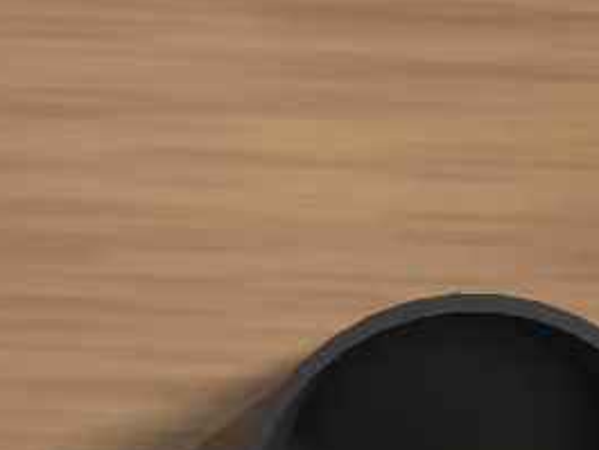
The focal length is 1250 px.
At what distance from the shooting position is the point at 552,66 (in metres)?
0.28

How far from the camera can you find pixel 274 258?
0.930ft

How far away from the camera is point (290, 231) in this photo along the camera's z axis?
0.931 feet

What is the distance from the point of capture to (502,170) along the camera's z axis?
28.1cm

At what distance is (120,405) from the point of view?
0.28 m
